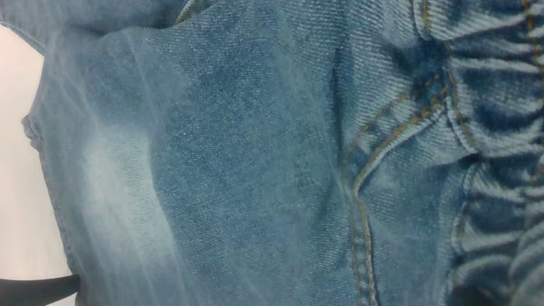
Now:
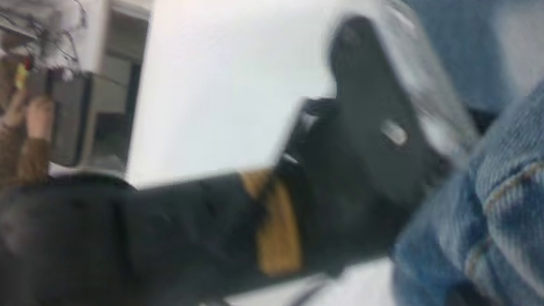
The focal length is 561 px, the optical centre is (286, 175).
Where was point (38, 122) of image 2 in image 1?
out of view
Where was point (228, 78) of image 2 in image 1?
out of view
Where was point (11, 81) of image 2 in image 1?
out of view
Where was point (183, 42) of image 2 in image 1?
out of view
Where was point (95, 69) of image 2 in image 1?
out of view
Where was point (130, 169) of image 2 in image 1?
out of view
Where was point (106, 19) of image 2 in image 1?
out of view
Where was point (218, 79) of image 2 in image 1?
out of view
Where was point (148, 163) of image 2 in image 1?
out of view
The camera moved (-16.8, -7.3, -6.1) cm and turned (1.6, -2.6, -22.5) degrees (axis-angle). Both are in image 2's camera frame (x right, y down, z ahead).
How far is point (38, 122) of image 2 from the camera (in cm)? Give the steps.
Same point in image 1: out of view, so can't triangulate
Estimated depth ≈ 225.4 cm
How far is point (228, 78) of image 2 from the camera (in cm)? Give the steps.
Same point in image 1: out of view, so can't triangulate
Estimated depth ≈ 69.3 cm
